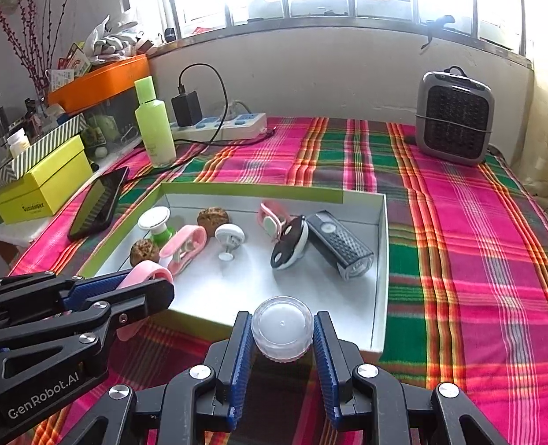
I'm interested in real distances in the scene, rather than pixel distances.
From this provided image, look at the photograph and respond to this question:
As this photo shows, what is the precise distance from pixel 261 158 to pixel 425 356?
0.325 meters

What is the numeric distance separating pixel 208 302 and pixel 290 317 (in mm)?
108

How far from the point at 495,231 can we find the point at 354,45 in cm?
46.2

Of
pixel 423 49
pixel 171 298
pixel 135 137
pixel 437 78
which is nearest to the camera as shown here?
pixel 171 298

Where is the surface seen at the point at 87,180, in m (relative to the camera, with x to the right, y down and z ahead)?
(-0.388, -0.099, 0.466)

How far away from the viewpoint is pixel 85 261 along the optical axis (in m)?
0.261

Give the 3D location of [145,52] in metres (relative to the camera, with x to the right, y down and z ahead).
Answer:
(-0.323, -0.443, 0.535)

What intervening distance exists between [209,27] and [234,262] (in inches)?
25.55

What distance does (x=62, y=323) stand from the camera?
7.9 centimetres

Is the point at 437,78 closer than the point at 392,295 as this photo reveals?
No

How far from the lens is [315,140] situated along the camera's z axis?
420 mm

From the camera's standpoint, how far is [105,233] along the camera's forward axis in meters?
0.298

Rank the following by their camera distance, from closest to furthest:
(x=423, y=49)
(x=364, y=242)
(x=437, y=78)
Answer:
1. (x=364, y=242)
2. (x=437, y=78)
3. (x=423, y=49)

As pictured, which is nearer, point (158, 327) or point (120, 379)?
point (120, 379)

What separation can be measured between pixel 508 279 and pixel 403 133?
333mm

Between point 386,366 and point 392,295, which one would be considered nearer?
point 386,366

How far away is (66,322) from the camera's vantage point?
8.0 centimetres

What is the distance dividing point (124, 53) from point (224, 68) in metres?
0.244

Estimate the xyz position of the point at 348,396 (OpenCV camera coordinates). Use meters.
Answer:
(0.022, 0.051, 0.066)

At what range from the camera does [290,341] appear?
104 millimetres

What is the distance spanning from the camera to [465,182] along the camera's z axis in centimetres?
29.6

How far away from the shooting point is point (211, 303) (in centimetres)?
19.8

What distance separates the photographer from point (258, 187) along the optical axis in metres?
0.258
